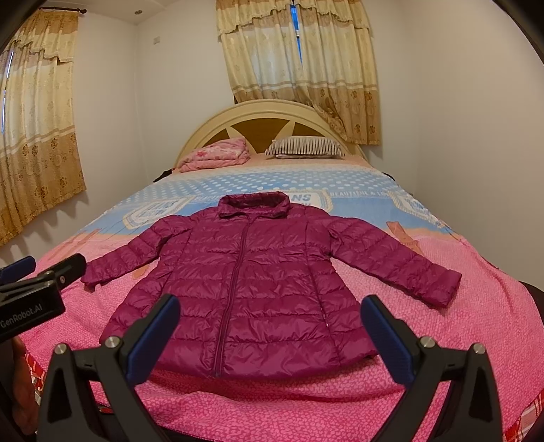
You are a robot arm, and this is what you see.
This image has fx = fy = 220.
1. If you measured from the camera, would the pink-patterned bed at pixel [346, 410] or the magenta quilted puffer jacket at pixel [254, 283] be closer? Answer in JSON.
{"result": "pink-patterned bed"}
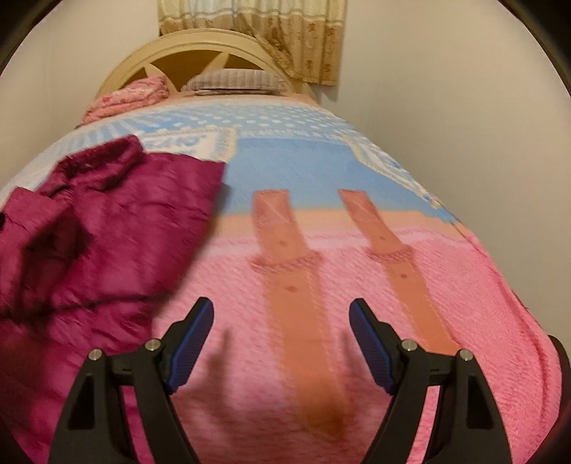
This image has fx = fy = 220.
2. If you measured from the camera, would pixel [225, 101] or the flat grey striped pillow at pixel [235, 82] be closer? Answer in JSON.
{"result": "pixel [225, 101]"}
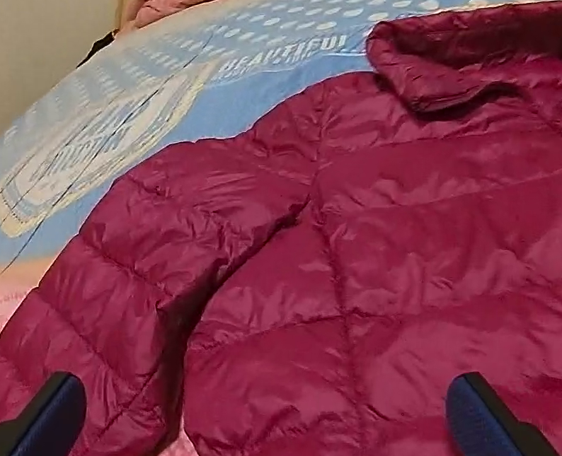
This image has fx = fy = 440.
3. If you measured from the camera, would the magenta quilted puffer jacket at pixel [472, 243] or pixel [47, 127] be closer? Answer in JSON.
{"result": "magenta quilted puffer jacket at pixel [472, 243]"}
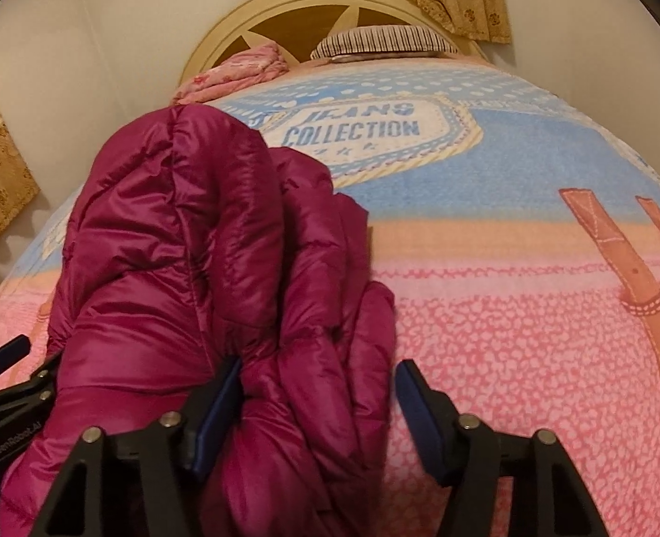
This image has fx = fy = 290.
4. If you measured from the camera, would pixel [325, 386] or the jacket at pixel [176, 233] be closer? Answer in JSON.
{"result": "pixel [325, 386]"}
